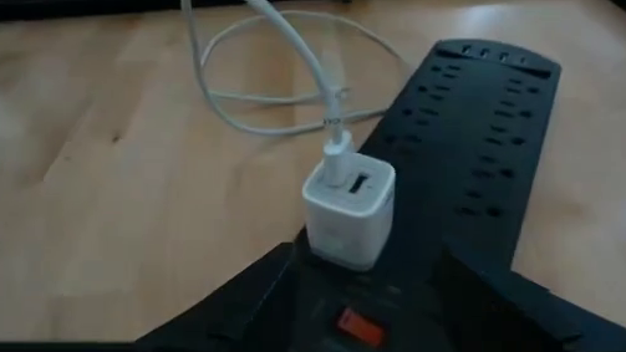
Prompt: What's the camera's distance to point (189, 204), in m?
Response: 0.250 m

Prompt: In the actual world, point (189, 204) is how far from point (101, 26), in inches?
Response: 12.1 in

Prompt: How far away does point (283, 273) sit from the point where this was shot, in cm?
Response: 8.3 cm

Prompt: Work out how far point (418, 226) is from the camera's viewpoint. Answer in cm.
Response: 19.5 cm

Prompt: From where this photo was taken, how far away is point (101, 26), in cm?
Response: 44.6 cm

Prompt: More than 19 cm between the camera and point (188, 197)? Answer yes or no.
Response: Yes

